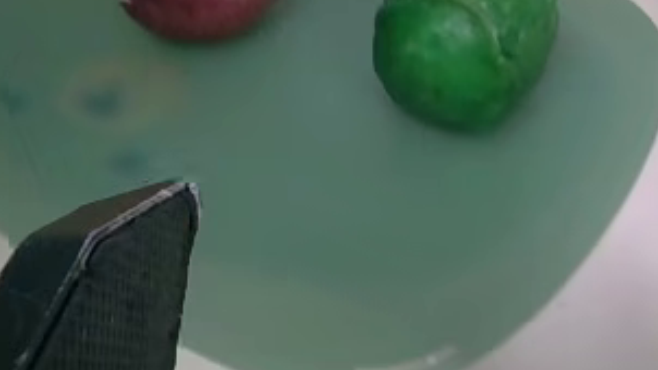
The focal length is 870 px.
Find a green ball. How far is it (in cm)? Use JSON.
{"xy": [467, 18], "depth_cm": 23.6}
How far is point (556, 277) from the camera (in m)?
0.232
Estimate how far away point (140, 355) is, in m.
0.080
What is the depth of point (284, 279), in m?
0.231
